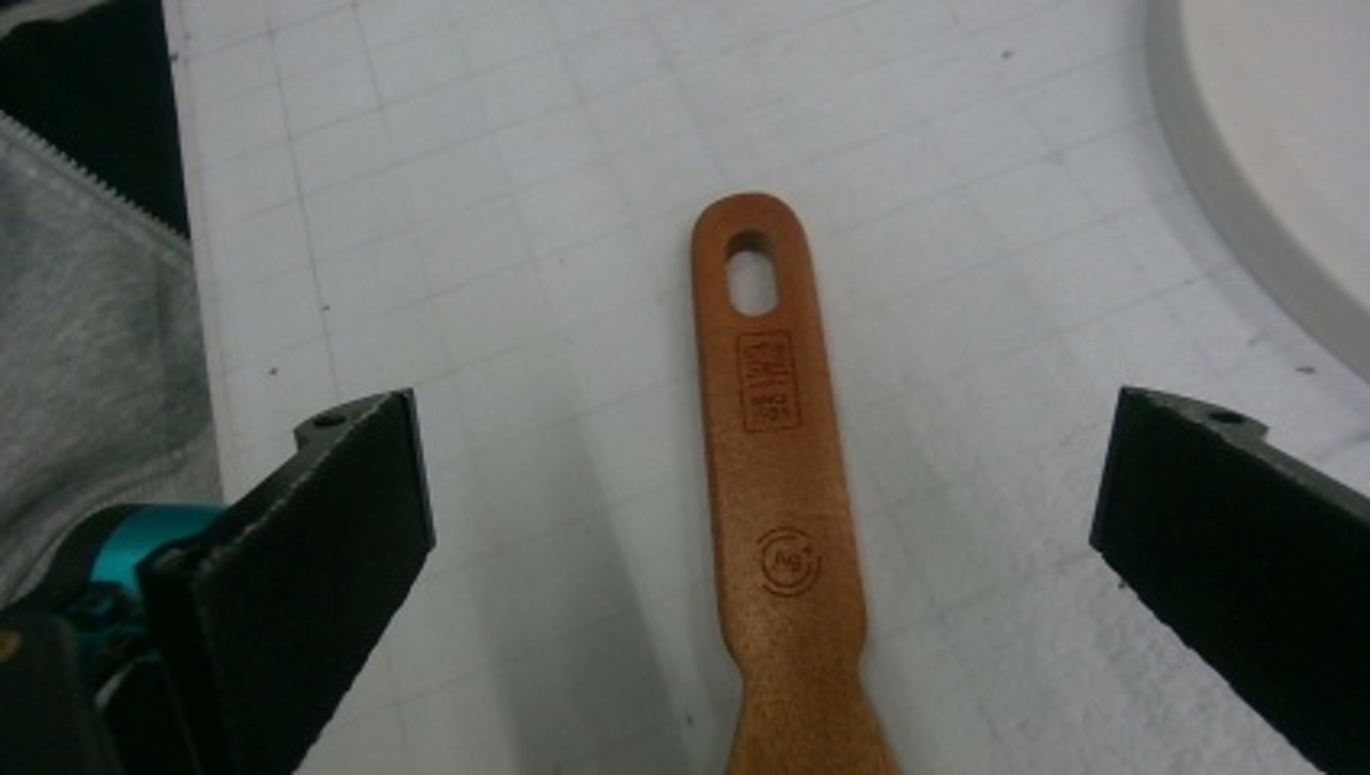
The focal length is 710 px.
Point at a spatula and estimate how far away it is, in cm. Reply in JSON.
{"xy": [786, 498], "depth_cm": 12.4}
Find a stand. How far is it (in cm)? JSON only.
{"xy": [1277, 179], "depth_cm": 13.6}
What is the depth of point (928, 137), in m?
0.156
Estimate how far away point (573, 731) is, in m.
0.117
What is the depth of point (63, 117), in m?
0.278
